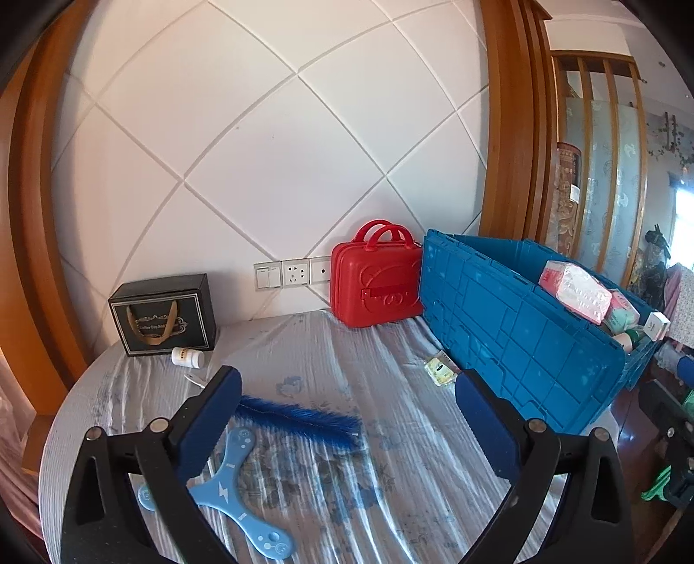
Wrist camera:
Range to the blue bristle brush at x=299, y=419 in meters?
0.440
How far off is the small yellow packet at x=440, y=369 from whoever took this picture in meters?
0.583
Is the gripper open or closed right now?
It is open
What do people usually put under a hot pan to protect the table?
A trivet or heatproof mat
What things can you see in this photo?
I can see a black box with a tan handle, a small white bottle, a blue bristly duster, a light-blue three-armed object, a red case, a small yellowish packet and a blue crate with packages in it.
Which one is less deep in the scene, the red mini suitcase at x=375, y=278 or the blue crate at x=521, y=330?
blue crate
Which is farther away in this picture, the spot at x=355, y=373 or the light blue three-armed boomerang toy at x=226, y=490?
spot at x=355, y=373
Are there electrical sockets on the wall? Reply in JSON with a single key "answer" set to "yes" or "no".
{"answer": "yes"}
